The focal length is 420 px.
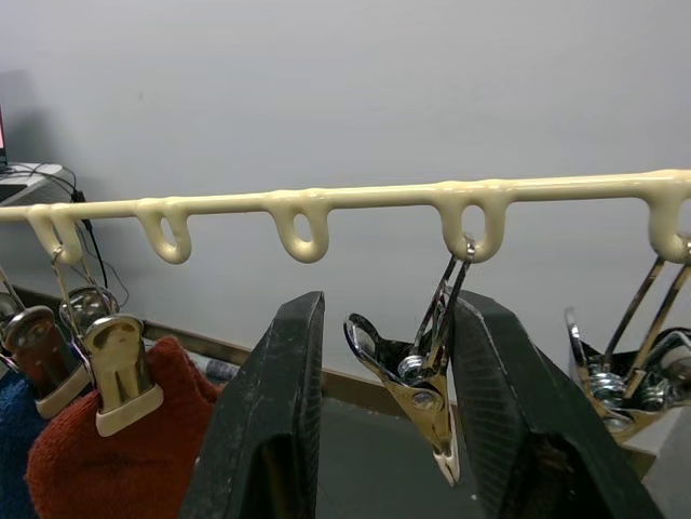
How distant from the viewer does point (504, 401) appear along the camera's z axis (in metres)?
0.07

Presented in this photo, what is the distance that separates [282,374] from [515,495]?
0.139 ft

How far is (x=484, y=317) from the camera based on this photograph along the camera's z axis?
82 millimetres

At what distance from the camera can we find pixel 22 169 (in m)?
0.89

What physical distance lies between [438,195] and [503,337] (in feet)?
0.12

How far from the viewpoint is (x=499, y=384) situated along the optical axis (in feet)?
0.23

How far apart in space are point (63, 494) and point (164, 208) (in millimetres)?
87

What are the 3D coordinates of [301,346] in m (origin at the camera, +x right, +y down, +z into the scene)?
(-0.008, 0.016, 0.075)

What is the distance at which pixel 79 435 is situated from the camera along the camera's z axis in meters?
0.12

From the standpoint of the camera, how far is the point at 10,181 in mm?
868

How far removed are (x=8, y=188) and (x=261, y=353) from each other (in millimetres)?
1041

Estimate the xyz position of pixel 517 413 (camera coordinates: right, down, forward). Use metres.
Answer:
(0.026, 0.024, 0.063)

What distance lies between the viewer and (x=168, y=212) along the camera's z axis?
0.392ft

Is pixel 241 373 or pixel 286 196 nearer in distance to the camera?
pixel 241 373

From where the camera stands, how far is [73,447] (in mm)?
121
